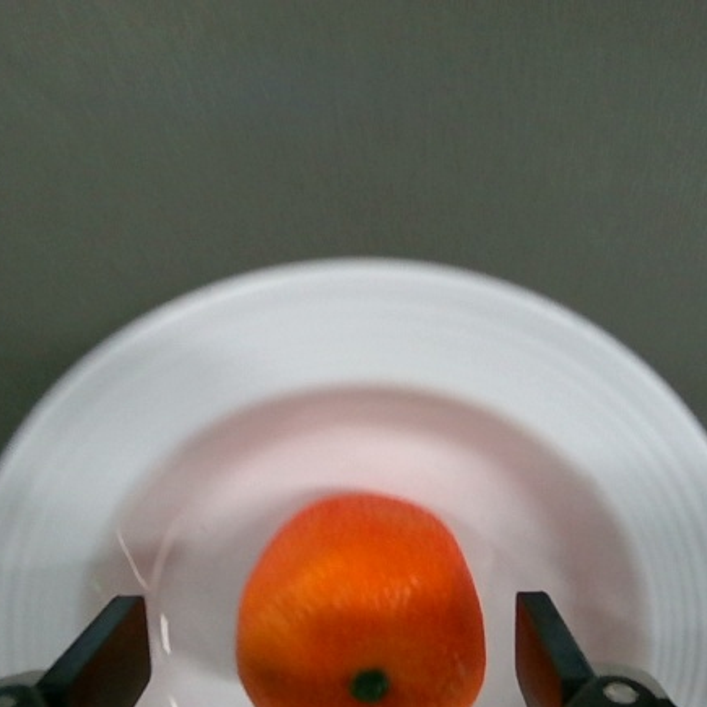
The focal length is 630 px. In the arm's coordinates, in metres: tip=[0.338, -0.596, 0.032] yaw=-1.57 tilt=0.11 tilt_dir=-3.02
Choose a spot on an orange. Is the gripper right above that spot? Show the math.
Orange: at (360, 641)
Where the gripper would land: (334, 635)
Offset right in the picture ≈ 0.007 m
Offset up in the picture ≈ 0.010 m
Picture right, in the arm's axes = (cos(yaw), sin(yaw)) = (cos(-1.57), sin(-1.57)) = (0.001, -1.000)
Picture up, in the arm's axes = (-sin(yaw), cos(yaw)) = (1.000, 0.001)
Move = offset right × picture right + offset up × picture up = 0.007 × (0.001, -1.000) + 0.010 × (1.000, 0.001) = (0.010, -0.007) m
Goal = tip + move = (0.338, -0.596) + (0.010, -0.007) = (0.348, -0.603) m
Length of the move = √(0.010² + (-0.007)²) = 0.012 m
Lined up (within 0.02 m)? 0.012 < 0.02, so yes
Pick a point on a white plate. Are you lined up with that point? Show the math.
White plate: at (439, 386)
Where the gripper would land: (334, 635)
Offset right in the picture ≈ 0.030 m
Offset up in the picture ≈ 0.062 m
Picture right, in the arm's axes = (cos(yaw), sin(yaw)) = (cos(-1.57), sin(-1.57)) = (0.001, -1.000)
Picture up, in the arm's axes = (-sin(yaw), cos(yaw)) = (1.000, 0.001)
Move = offset right × picture right + offset up × picture up = 0.030 × (0.001, -1.000) + 0.062 × (1.000, 0.001) = (0.062, -0.030) m
Goal = tip + move = (0.338, -0.596) + (0.062, -0.030) = (0.400, -0.626) m
Length of the move = √(0.062² + (-0.030)²) = 0.069 m
Lined up (within 0.02 m)? 0.069 ≥ 0.02, so no
